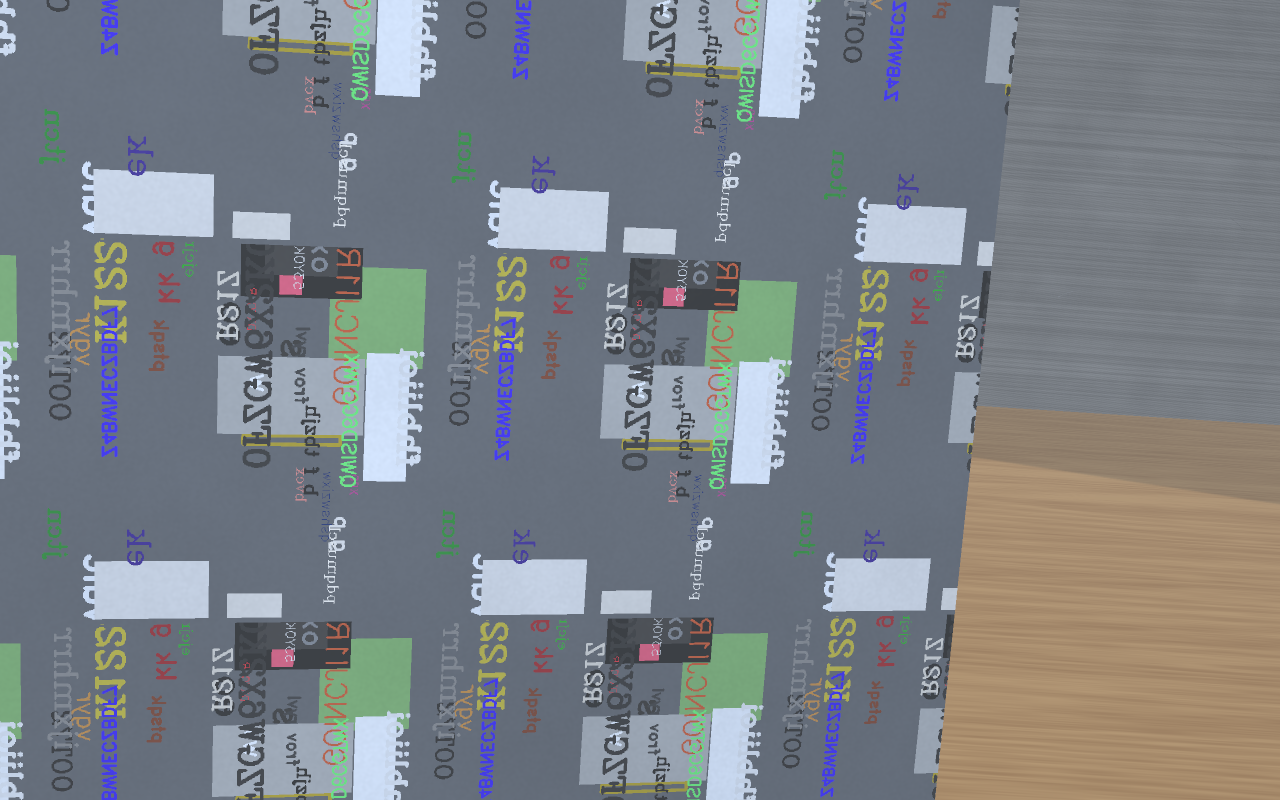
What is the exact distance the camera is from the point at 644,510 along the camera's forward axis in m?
0.278

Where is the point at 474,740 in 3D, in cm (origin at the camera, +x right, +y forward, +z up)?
(-2.7, 28.0, -5.6)

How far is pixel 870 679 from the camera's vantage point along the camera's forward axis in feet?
0.961

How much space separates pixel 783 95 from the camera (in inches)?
10.54

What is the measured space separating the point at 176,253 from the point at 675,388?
3.13 inches

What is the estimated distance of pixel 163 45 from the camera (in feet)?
0.809

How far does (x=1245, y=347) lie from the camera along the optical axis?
99.6cm

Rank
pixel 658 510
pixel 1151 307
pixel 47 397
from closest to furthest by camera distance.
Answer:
1. pixel 47 397
2. pixel 658 510
3. pixel 1151 307

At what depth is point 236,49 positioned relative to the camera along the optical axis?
249 mm

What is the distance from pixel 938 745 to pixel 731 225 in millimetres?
99

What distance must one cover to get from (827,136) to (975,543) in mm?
387

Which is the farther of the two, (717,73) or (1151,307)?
(1151,307)

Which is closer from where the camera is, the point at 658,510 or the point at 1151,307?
the point at 658,510

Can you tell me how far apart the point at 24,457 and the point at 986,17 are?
0.535 ft

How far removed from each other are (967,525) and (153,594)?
1.454ft

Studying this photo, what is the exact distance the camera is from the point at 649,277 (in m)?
0.269

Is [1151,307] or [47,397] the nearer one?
[47,397]

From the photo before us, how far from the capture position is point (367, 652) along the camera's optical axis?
27.3 cm

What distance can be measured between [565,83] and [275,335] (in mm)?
58

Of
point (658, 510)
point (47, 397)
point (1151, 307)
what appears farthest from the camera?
point (1151, 307)

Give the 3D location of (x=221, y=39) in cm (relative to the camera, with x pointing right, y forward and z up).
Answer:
(-6.1, 24.8, 5.2)

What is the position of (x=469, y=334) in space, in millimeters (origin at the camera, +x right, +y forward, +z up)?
(-26, 265, 10)

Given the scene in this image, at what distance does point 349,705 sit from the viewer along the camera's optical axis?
0.274 m
